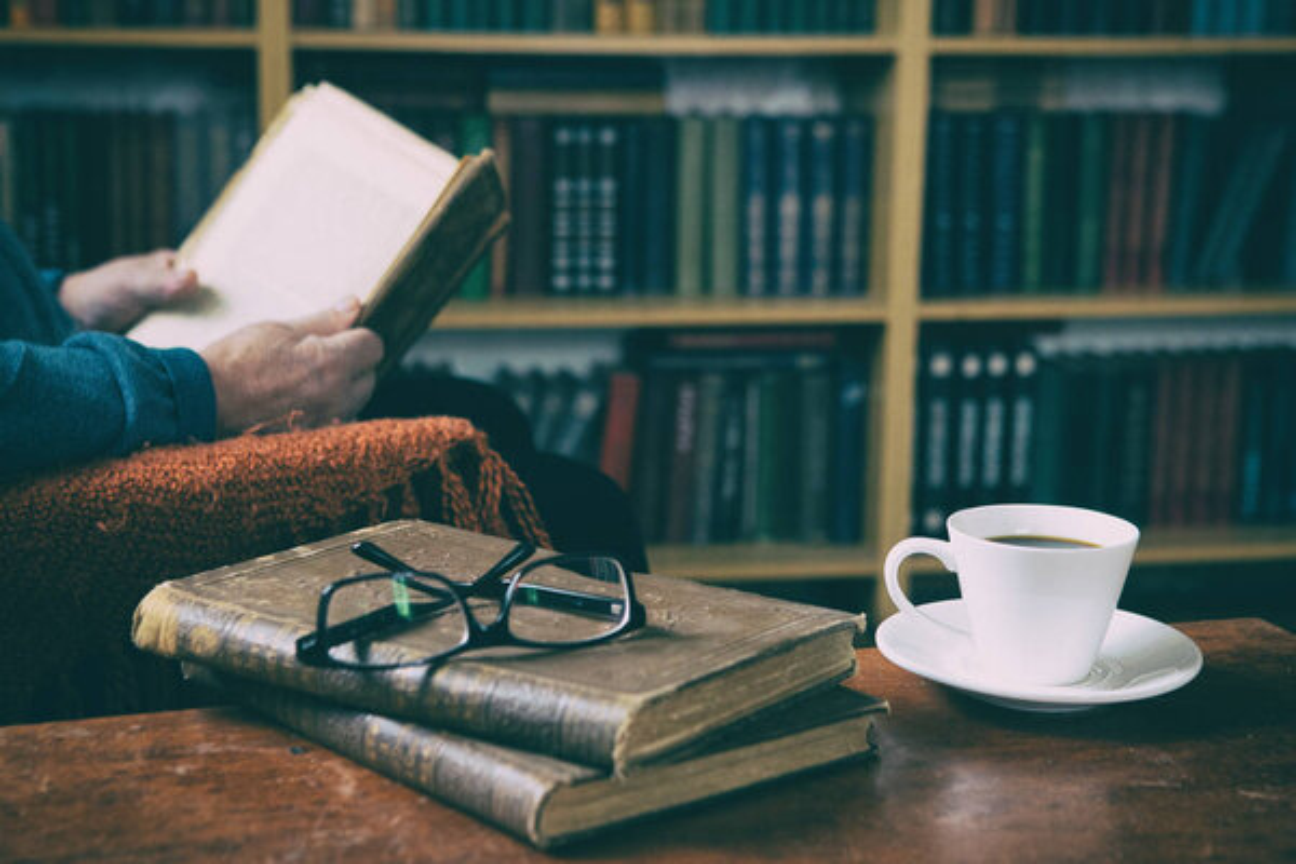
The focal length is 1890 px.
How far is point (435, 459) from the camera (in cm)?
102.9
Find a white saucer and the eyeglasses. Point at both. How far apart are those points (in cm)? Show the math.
White saucer: pixel (1107, 683), depth ~ 80.6 cm
Eyeglasses: pixel (465, 605), depth ~ 73.6 cm
Offset in the image plane ~ 27.0 cm
Depth offset = 80.6 - 73.6 = 7.0 cm
Total distance = sqrt(offset in the image plane**2 + depth offset**2) = sqrt(27.0**2 + 7.0**2) = 27.9 cm
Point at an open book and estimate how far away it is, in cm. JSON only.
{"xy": [338, 227], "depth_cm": 119.9}
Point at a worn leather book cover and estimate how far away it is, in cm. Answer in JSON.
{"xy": [510, 683], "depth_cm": 70.9}
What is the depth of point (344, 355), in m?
1.123
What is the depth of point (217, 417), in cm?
104.2
